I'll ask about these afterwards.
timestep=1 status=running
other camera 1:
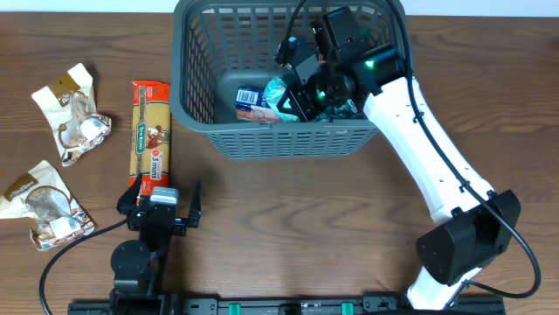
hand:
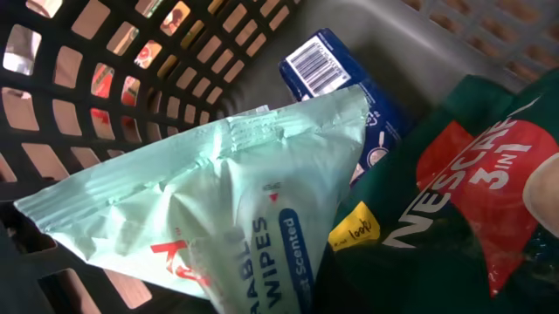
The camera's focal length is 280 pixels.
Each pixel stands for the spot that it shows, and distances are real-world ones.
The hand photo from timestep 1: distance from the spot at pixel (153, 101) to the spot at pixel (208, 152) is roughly 16 centimeters
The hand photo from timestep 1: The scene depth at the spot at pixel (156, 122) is 24 centimeters.
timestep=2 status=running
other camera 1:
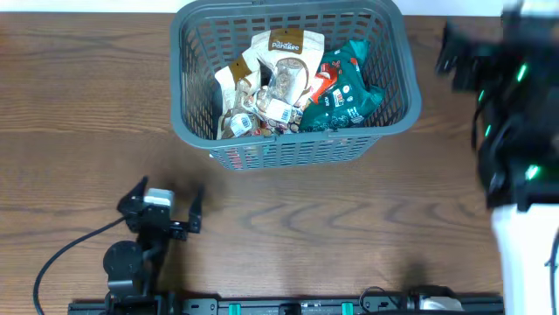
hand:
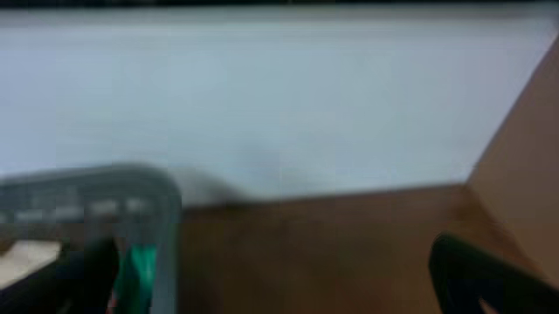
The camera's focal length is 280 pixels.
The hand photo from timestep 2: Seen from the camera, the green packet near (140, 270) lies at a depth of 31 centimeters.
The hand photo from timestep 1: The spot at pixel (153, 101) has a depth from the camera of 24 centimeters.
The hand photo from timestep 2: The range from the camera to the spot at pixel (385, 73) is 47 centimeters.
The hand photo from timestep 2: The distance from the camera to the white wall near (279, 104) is 49 centimeters.
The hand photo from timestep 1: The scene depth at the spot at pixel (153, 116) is 24 centimeters.
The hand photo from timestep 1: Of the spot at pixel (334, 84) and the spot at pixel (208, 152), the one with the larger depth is the spot at pixel (334, 84).
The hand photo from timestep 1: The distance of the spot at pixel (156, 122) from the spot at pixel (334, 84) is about 15 centimeters.
